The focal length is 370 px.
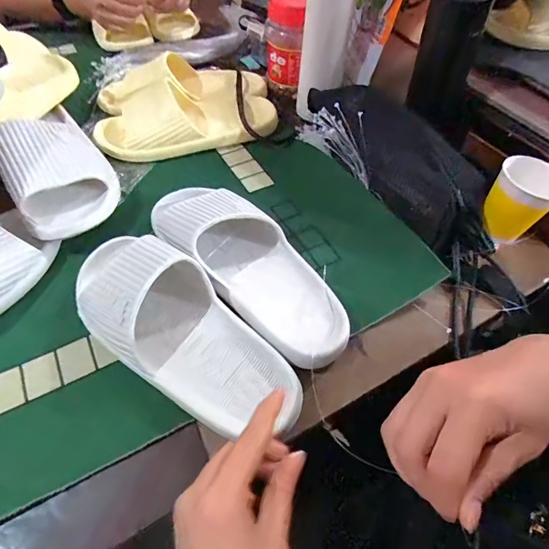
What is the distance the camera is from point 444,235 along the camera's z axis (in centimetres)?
42.8

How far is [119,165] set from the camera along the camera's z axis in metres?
0.509

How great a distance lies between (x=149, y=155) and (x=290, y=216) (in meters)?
0.217

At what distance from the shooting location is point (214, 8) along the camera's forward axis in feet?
2.639

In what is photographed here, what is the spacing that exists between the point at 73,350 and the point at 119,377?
59 millimetres

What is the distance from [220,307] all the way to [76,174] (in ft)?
0.800

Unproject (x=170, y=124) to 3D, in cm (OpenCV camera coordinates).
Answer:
(-13.8, -19.9, 49.3)

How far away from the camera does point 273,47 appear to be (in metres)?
0.566

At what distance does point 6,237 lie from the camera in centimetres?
38.7

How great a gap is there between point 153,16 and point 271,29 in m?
0.318

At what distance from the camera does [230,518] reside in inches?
8.55

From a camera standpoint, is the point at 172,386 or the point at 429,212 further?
the point at 429,212

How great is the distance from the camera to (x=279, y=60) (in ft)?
1.895

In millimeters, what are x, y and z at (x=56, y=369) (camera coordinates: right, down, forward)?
(-203, 89, 347)

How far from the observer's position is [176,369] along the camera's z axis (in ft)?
1.078

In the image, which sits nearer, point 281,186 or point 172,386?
point 172,386

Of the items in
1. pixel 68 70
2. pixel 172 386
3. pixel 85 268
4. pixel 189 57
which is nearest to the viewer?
pixel 172 386

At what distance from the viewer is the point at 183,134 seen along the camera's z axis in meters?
0.506

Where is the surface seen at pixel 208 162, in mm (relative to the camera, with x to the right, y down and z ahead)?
(-93, -158, 522)

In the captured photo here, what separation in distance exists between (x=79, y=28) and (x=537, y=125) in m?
0.814

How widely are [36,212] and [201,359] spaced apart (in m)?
0.258

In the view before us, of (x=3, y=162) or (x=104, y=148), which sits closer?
(x=3, y=162)

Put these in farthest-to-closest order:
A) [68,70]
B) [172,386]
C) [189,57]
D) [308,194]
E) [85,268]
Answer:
1. [189,57]
2. [68,70]
3. [308,194]
4. [85,268]
5. [172,386]
